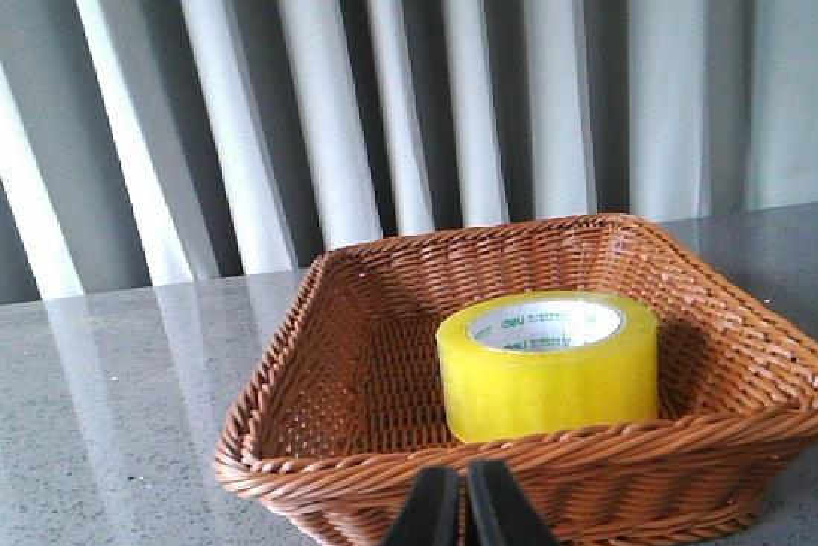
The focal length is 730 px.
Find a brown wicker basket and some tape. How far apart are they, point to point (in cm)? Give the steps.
Brown wicker basket: pixel (330, 433), depth ≈ 35.7 cm
Tape: pixel (544, 361), depth ≈ 32.1 cm
Offset in the image plane ≈ 10.8 cm
Depth offset = 35.7 − 32.1 = 3.6 cm
Total distance = √(offset in the image plane² + depth offset²) = √(10.8² + 3.6²) = 11.4 cm
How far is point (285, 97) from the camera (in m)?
0.76
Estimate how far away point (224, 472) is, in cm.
25.3
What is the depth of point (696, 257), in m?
0.43
